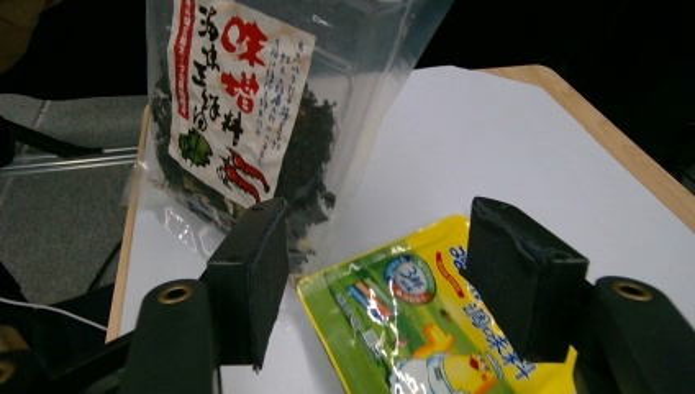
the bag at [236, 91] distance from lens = 204 mm
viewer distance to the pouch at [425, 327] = 243 mm
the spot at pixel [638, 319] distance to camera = 57 mm
